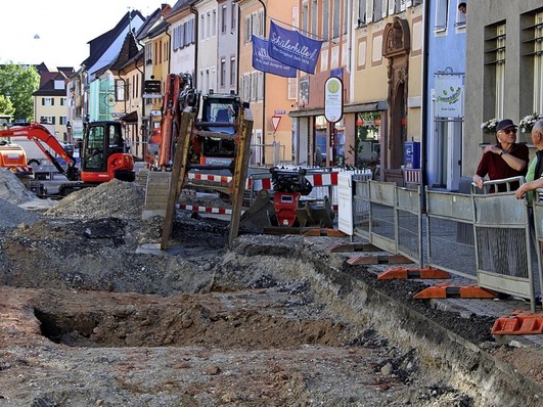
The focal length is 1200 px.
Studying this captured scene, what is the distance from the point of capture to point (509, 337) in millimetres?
7881

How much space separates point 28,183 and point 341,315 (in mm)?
36420

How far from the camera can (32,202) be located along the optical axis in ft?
135

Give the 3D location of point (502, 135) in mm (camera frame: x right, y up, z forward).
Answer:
(2148, 632, 11178)

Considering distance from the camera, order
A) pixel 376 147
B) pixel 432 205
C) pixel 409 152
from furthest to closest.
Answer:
1. pixel 376 147
2. pixel 409 152
3. pixel 432 205

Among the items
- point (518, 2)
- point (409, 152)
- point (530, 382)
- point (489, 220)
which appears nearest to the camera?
point (530, 382)

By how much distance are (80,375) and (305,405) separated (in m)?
1.89

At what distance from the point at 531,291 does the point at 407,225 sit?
13.2 feet

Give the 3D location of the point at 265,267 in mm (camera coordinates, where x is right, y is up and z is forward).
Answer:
(-90, -940, 17656)

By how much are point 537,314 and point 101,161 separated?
34202 mm

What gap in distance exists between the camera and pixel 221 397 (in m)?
8.58

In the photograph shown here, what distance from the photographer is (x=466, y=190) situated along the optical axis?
719 inches

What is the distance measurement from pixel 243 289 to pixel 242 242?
237 centimetres

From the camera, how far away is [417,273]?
11.7 m

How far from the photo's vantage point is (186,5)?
237 ft

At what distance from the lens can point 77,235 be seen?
2260 cm

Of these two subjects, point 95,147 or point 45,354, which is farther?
point 95,147

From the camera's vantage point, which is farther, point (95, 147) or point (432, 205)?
point (95, 147)

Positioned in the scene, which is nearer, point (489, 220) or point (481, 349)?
point (481, 349)

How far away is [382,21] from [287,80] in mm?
16331

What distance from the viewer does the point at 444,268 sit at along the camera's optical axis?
442 inches

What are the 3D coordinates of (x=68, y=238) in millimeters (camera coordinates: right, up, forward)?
(-3662, -635, 21586)

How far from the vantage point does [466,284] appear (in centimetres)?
1047
